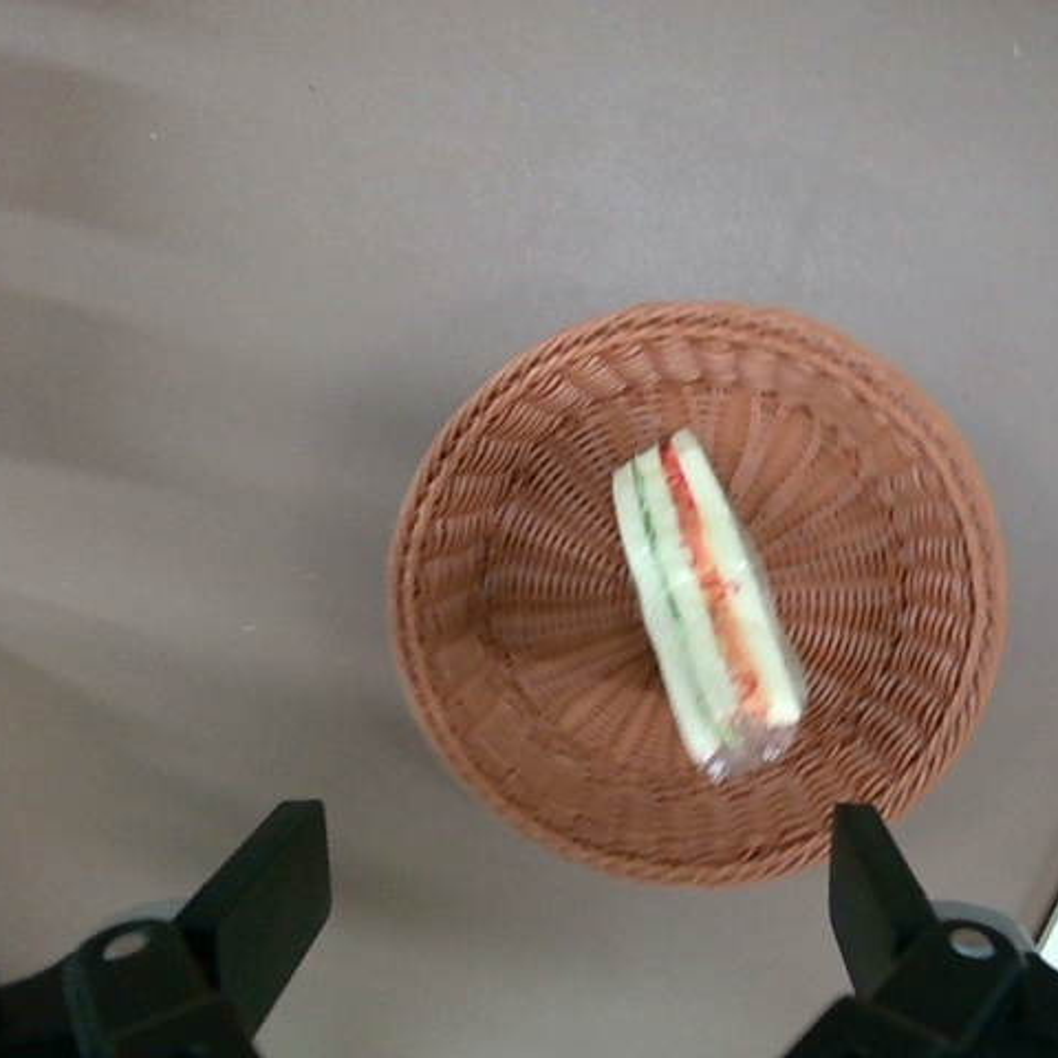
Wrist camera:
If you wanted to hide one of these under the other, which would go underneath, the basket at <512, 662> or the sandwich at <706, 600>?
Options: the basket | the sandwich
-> the sandwich
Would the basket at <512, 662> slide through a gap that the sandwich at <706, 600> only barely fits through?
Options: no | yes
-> no
